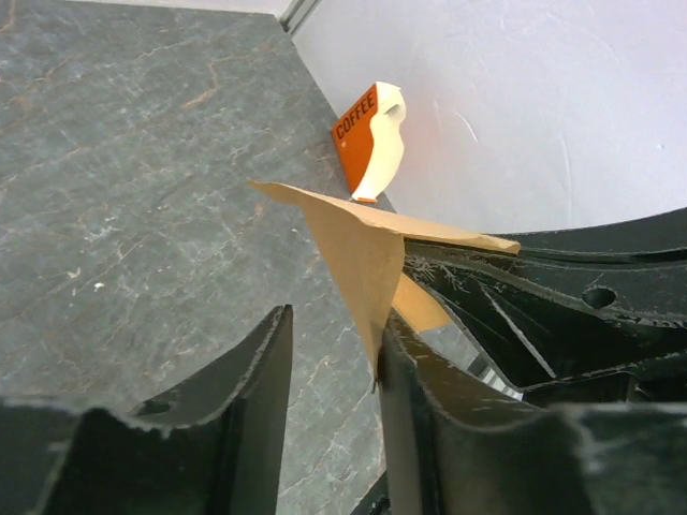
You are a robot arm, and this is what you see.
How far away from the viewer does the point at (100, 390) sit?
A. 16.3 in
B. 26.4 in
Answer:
A.
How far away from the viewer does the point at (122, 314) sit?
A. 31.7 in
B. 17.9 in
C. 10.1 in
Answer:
B.
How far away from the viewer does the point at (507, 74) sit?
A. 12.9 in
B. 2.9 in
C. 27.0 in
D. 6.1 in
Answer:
C.
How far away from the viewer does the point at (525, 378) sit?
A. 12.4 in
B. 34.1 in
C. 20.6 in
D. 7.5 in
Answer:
D.
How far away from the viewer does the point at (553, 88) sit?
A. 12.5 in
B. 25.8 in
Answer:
B.
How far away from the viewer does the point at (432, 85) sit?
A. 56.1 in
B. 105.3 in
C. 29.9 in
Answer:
C.
